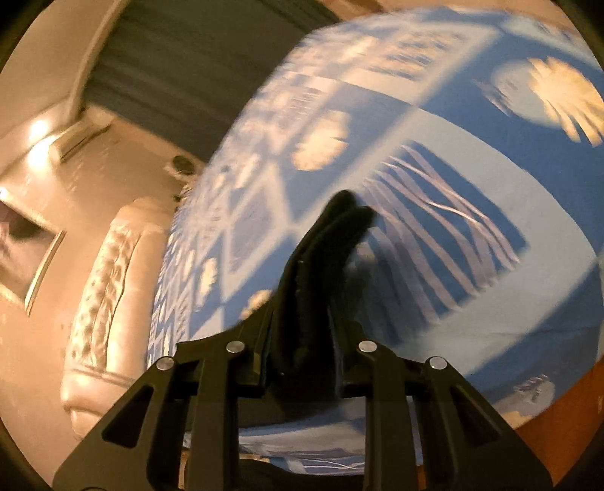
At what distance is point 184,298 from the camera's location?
0.655 meters

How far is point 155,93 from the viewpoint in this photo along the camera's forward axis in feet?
6.738

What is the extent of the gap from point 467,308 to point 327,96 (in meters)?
0.450

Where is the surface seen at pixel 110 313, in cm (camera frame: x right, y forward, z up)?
(-125.8, 107.6, -45.3)

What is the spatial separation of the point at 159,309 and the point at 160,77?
2.759 meters

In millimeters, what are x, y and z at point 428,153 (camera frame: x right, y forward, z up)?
(124, 192, 90)

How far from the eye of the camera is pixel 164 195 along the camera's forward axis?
2.244 metres

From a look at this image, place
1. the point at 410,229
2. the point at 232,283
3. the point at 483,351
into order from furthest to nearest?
the point at 232,283
the point at 410,229
the point at 483,351

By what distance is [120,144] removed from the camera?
2.296m

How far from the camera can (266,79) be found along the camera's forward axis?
2278 mm

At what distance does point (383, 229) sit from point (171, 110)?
3.218m

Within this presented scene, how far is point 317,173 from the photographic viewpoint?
0.322 meters

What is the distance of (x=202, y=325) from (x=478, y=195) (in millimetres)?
511

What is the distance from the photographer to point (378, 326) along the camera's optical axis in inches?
6.88

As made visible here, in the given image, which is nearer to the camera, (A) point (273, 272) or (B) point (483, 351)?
(B) point (483, 351)

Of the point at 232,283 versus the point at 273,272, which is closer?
the point at 273,272

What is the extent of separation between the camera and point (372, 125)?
0.272 m
